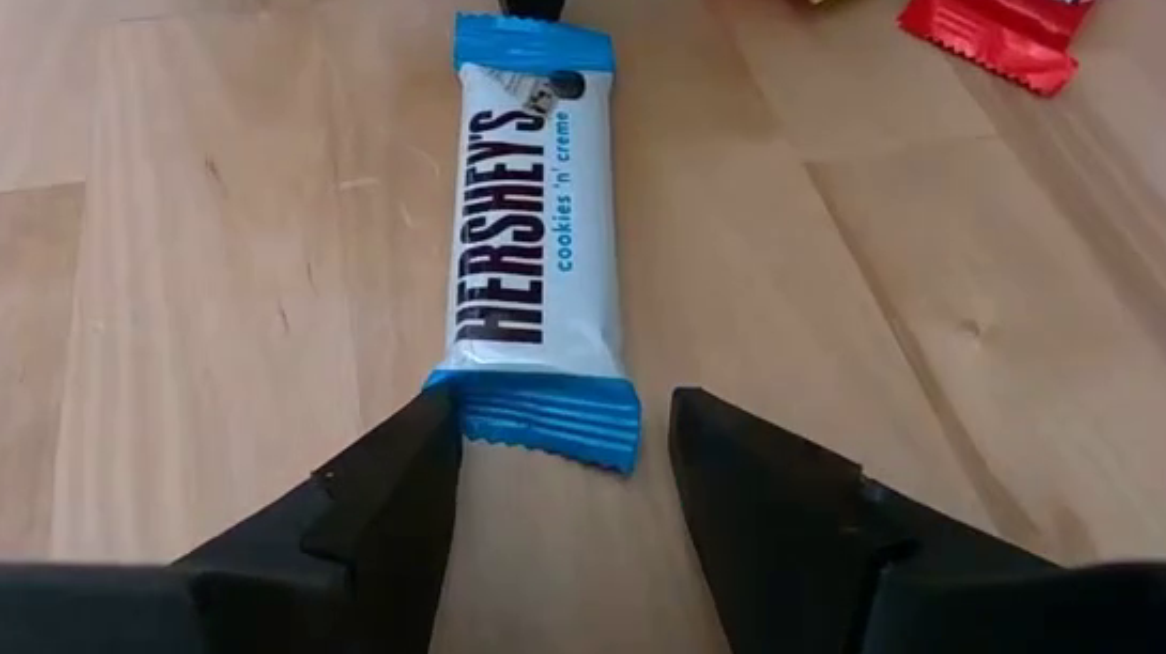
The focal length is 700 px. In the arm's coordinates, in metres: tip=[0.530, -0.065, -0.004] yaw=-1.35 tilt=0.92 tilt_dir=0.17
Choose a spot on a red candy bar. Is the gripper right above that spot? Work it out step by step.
Red candy bar: pixel (1002, 13)
Spot straight below the gripper: (565, 432)
Gap right in the image ≈ 0.098 m
Gap up in the image ≈ 0.092 m
Image right, in the arm's axes = (cos(yaw), sin(yaw)) = (cos(-1.35), sin(-1.35)) = (0.219, -0.976)
Image up, in the arm's axes = (-sin(yaw), cos(yaw)) = (0.976, 0.219)
Move = gap right * image right + gap up * image up = 0.098 * (0.219, -0.976) + 0.092 * (0.976, 0.219) = (0.111, -0.075) m
Target = tip + move = (0.530, -0.065) + (0.111, -0.075) = (0.641, -0.140) m
Length of the move = sqrt(0.111^2 + (-0.075)^2) = 0.134 m
Lined up (within 0.02 m)? 0.134 >= 0.02, so no
